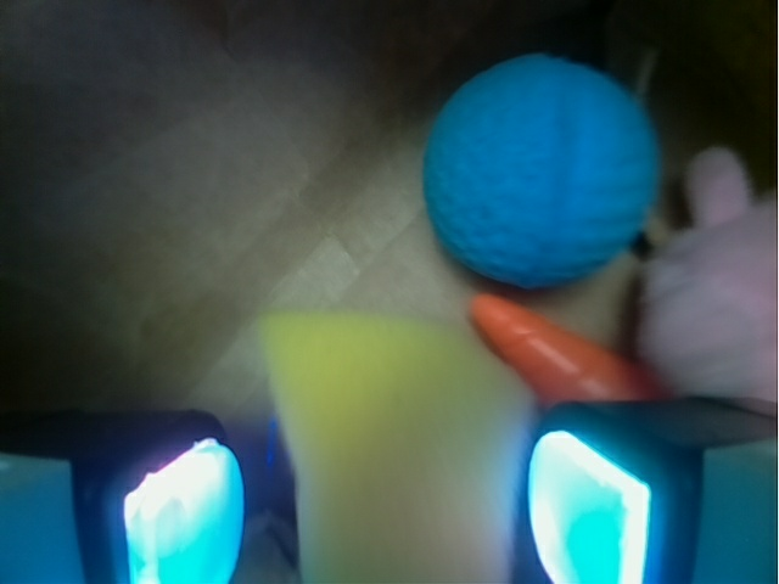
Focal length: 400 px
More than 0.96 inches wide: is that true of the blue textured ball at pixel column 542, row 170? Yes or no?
yes
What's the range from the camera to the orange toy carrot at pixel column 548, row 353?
The orange toy carrot at pixel column 548, row 353 sits about 2.9 inches away.
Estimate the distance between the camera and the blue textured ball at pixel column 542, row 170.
About 2.2 inches.
